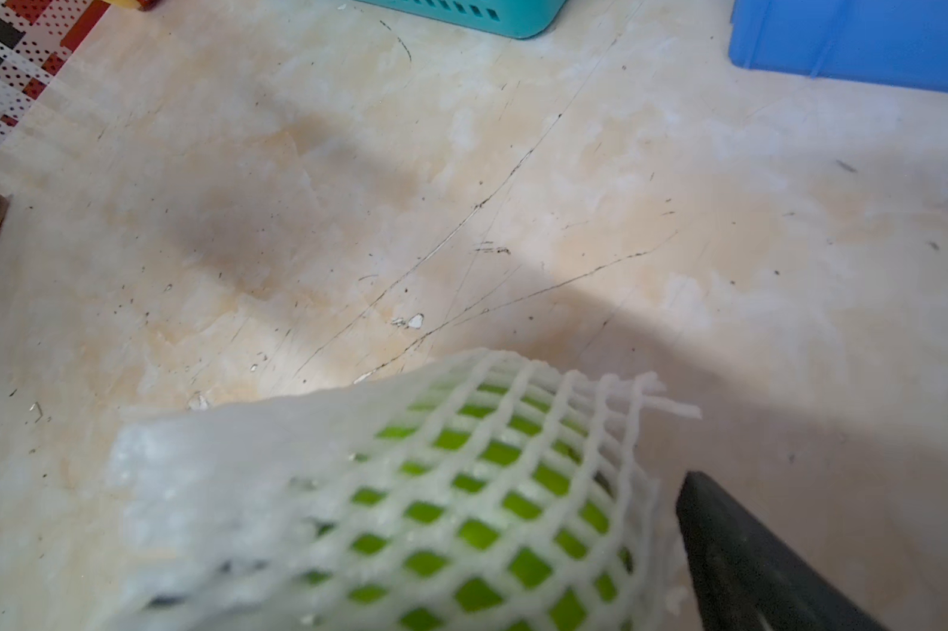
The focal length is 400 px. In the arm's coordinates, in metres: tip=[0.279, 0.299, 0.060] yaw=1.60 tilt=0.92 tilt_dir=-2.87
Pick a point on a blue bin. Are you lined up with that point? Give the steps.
Blue bin: pixel (910, 6)
Going straight down, the gripper lands at: (532, 496)
Offset right in the picture ≈ 0.127 m
Offset up in the picture ≈ 0.124 m
Picture right, in the arm's axes = (cos(yaw), sin(yaw)) = (cos(1.60), sin(1.60)) = (-0.029, 1.000)
Picture up, in the arm's axes = (-sin(yaw), cos(yaw)) = (-1.000, -0.029)
Move = offset right × picture right + offset up × picture up = 0.127 × (-0.029, 1.000) + 0.124 × (-1.000, -0.029) = (-0.128, 0.123) m
Goal = tip + move = (0.279, 0.299) + (-0.128, 0.123) = (0.151, 0.422) m
Length of the move = √((-0.128)² + 0.123²) = 0.178 m
Lined up (within 0.02 m)? 0.178 ≥ 0.02, so no
